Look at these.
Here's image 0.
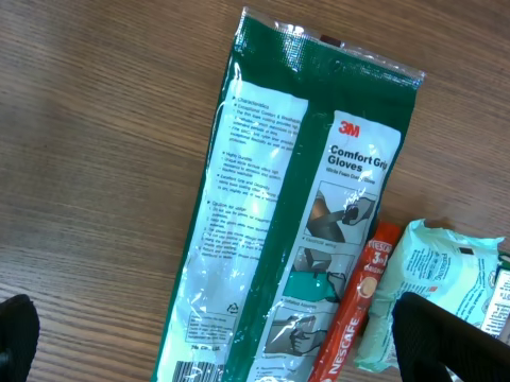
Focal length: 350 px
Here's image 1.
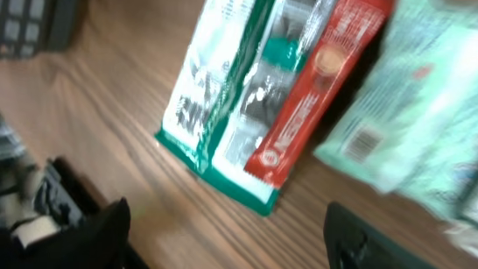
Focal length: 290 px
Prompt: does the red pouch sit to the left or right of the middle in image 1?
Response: right

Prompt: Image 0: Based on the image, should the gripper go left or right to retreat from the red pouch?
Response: left

